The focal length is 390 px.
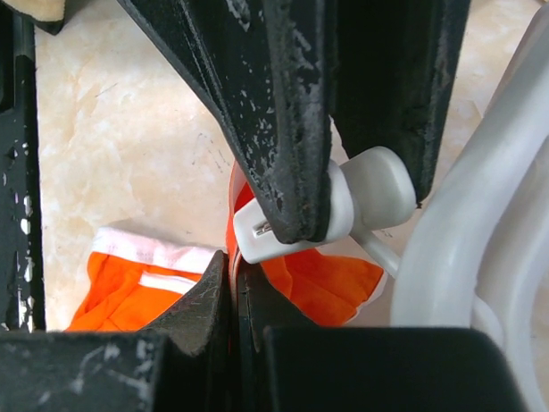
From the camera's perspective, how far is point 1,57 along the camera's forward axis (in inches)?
11.53

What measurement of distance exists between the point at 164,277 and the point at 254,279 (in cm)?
14.4

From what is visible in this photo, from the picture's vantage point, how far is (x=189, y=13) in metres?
0.065

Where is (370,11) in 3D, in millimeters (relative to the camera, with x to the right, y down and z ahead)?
(16, -33, 66)

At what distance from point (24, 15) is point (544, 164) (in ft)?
1.193

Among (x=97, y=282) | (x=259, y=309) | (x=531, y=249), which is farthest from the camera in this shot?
(x=97, y=282)

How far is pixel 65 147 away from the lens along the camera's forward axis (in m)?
0.279

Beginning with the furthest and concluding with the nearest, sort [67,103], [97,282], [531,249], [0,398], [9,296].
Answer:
[67,103] > [9,296] > [97,282] > [531,249] > [0,398]

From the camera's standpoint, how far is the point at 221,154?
26.5cm

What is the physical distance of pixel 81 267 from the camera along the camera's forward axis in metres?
0.255

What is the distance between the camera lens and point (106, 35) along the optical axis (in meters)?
0.299

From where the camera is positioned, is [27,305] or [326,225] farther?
[27,305]

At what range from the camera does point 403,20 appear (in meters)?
0.061

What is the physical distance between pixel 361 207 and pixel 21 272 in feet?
0.888

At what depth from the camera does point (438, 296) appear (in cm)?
5.7

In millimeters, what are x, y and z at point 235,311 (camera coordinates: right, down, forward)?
(-9, 24, 88)

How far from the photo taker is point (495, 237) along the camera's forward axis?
0.212ft

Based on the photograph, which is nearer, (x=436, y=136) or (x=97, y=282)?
(x=436, y=136)

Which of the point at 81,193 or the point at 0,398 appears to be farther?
the point at 81,193

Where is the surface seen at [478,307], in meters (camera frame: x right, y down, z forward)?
(0.030, 0.015, 0.059)

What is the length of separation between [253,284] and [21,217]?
24.1 cm

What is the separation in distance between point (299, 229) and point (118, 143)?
0.817ft
